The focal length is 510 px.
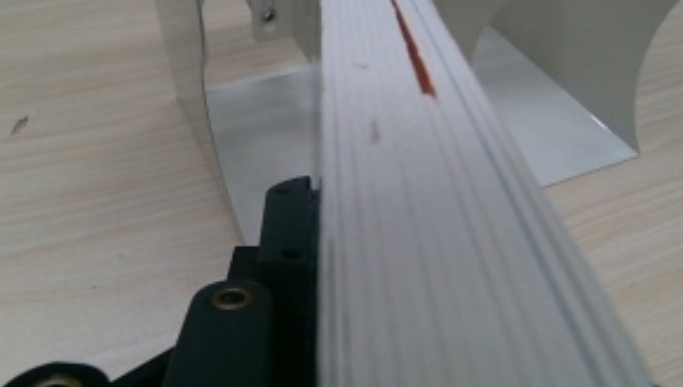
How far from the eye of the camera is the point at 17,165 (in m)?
0.25

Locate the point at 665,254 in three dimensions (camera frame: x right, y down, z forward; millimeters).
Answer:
(146, 28, 240)

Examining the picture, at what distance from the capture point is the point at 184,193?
0.24 meters

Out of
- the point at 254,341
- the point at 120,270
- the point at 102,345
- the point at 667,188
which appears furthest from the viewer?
the point at 667,188

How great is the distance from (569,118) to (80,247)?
0.876ft

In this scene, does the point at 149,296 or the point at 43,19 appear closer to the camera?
the point at 149,296

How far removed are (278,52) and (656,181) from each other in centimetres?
22.6

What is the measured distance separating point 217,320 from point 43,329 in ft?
0.51

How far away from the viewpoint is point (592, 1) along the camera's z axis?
28.4cm

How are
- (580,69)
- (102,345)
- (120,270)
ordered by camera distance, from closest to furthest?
(102,345) < (120,270) < (580,69)

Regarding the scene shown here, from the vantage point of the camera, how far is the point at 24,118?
0.27 meters

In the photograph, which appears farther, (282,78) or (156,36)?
(156,36)

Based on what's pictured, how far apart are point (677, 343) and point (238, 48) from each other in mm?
279

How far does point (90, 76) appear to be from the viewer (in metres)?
0.30

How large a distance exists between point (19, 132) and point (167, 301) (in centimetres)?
14.3

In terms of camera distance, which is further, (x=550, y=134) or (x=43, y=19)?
(x=43, y=19)

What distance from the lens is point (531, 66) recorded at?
33.2 centimetres

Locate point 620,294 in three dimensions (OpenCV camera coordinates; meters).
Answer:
(0.118, 0.043, 0.224)

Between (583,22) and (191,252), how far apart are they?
0.25 m

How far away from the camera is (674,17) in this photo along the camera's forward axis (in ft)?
1.27

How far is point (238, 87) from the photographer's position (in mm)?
301

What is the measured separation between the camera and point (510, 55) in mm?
341

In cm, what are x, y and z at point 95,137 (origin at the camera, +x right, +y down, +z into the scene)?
(-13.3, -3.0, 26.6)
